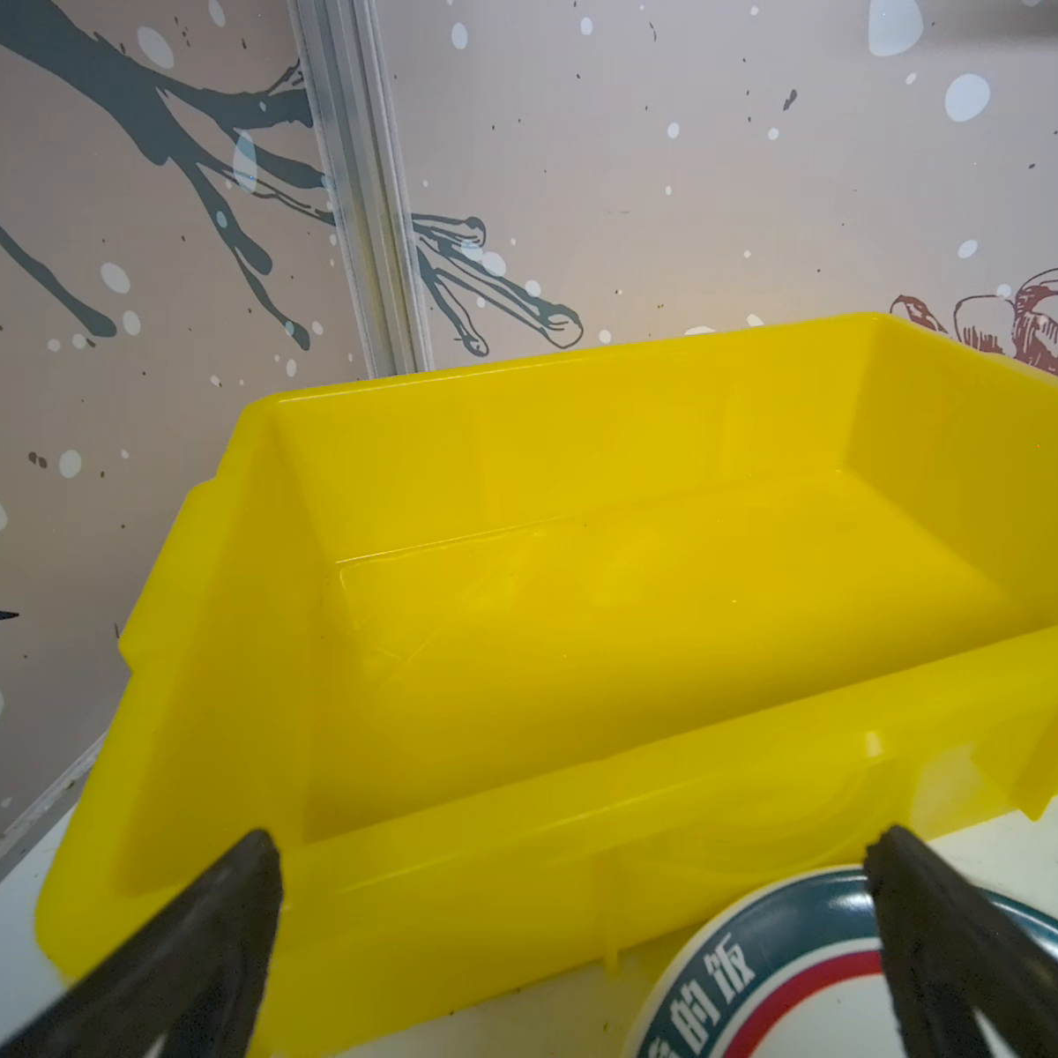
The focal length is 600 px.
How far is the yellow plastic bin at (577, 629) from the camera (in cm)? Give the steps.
Real size ≈ 24.0 cm
Edges: (601, 350), (775, 877)
Size in pixels = √((775 - 601)² + (877 - 350)²) = 555 px
Distance = focal length · real size / size in pixels = 600 · 24.0 / 555 = 25.9 cm
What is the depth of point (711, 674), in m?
0.255
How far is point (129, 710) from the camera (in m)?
0.143
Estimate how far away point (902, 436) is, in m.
0.346
